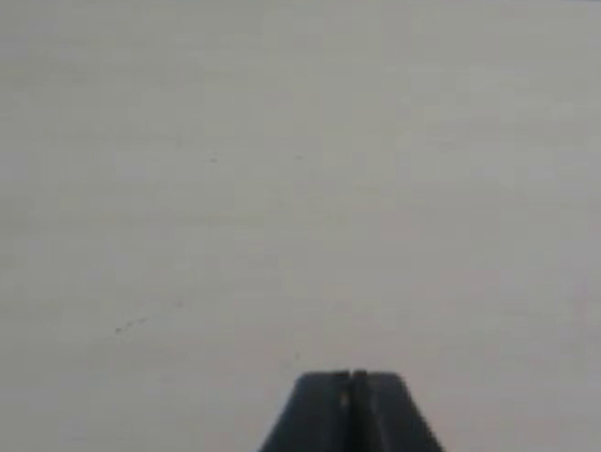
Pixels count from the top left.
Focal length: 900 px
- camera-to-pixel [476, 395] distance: 35.7 cm
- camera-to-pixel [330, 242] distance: 42.8 cm
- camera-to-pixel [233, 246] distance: 42.0 cm
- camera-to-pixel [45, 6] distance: 60.6 cm
